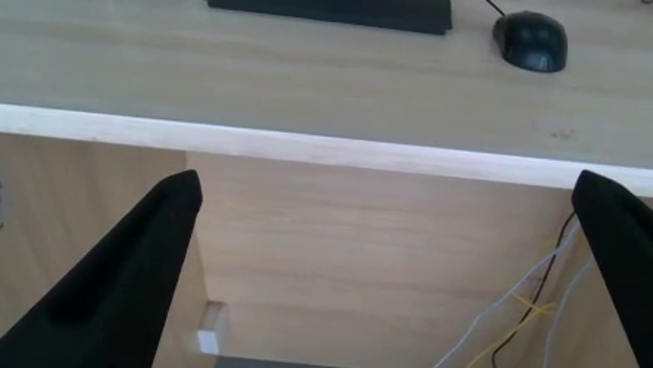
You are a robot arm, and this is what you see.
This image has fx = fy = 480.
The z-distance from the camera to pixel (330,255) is 36.7 in.
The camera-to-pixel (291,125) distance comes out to 10.6 in.
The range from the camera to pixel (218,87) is 12.0 in.
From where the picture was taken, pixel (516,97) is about 12.6 in away.
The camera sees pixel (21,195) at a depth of 17.3 in.
